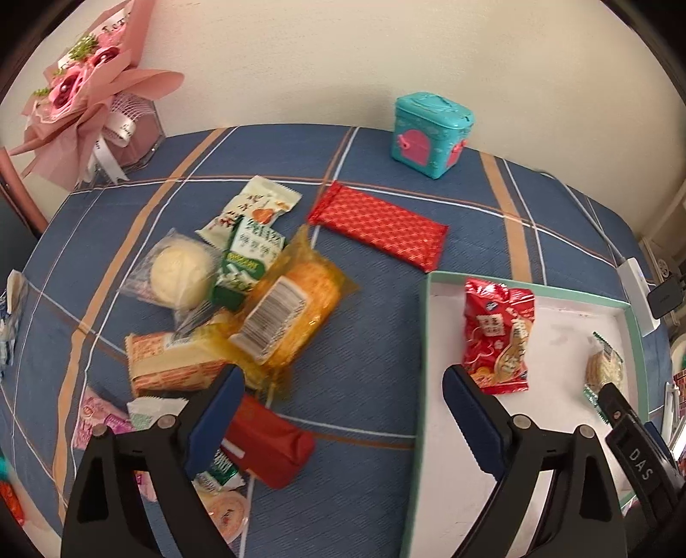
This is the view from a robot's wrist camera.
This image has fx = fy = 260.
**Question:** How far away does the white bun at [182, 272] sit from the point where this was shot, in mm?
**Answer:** Close to 171 millimeters.

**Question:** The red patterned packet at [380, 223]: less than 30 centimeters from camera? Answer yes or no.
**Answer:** Yes.

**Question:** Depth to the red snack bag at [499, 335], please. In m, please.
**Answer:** 0.150 meters.

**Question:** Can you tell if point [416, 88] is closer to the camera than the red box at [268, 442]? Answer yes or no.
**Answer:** No.

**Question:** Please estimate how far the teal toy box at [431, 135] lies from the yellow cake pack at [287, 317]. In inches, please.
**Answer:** It's about 9.3 inches.

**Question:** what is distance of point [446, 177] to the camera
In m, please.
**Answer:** It's 0.281 meters away.

